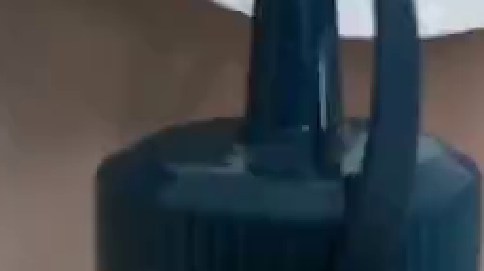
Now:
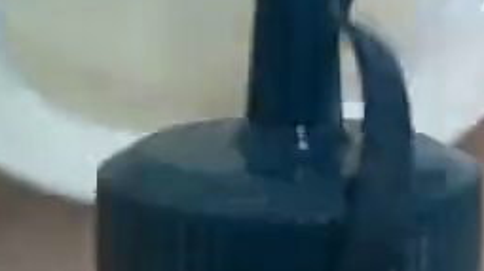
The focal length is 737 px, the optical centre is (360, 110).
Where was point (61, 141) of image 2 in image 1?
out of view
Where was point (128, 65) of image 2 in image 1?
out of view
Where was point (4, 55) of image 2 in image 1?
out of view
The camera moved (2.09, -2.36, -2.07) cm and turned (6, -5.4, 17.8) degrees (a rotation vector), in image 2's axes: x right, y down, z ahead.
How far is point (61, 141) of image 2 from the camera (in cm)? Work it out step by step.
Match in image 1: out of view, so can't triangulate
Estimated depth ≈ 15.6 cm
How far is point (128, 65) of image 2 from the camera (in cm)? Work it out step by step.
Match in image 1: out of view, so can't triangulate
Estimated depth ≈ 16.3 cm
